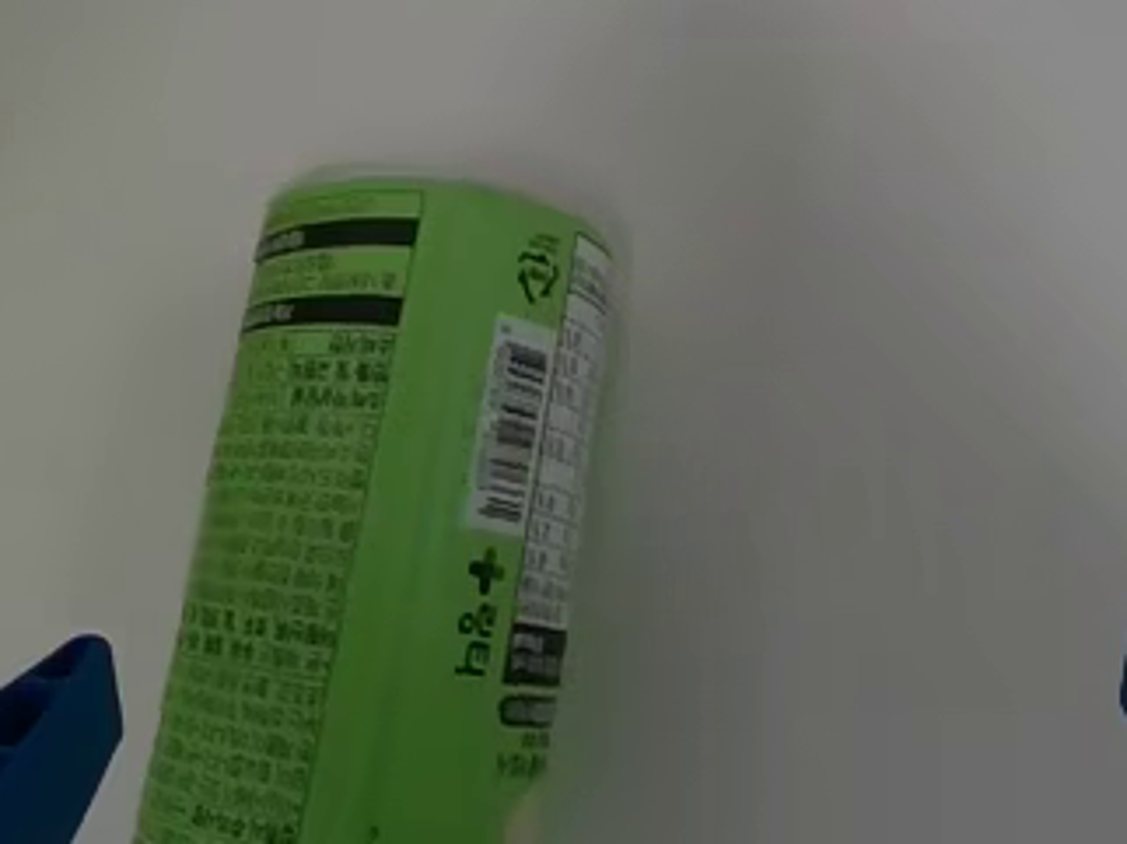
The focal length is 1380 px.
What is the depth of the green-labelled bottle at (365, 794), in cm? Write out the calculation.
Real size ≈ 6.0 cm
Edge pixels: (151, 755), (533, 825)
Apparent size = sqrt((533 - 151)^2 + (825 - 755)^2) = 388 px
Depth = focal length * real size / apparent size = 1380 * 6.0 / 388 = 21.3 cm
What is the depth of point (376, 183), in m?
0.222
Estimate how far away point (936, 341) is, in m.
0.253
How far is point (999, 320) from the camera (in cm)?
25.1
